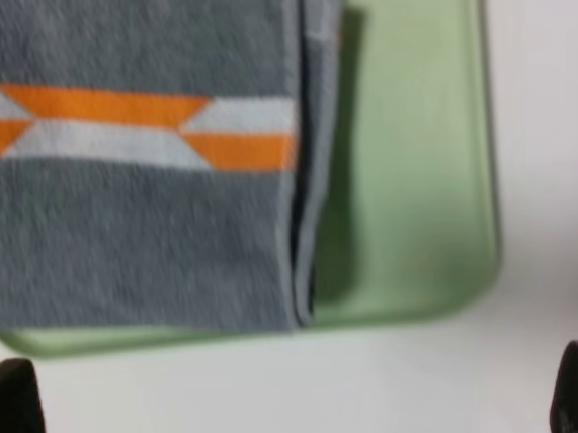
Query: How far the fingers are from the towel seen at (137,146), in inches? Reply in plain English.
Result: roughly 6.7 inches
Query: Can you confirm the jaws are lined up with the light green tray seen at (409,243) to within 2 inches? Yes or no?
Result: No
Query: i need the depth for the light green tray
Give it in inches. Reply in plain English.
Result: The depth is 11.3 inches.
